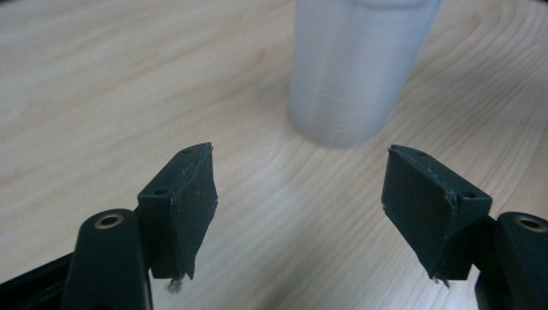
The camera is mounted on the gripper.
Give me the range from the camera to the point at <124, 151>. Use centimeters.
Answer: 18.6 cm
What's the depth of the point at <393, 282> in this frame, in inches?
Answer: 5.5 in
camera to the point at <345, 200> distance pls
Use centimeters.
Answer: 16.7 cm
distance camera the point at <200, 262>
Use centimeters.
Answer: 14.4 cm
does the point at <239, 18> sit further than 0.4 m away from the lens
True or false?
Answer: False
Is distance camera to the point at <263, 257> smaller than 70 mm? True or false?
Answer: False
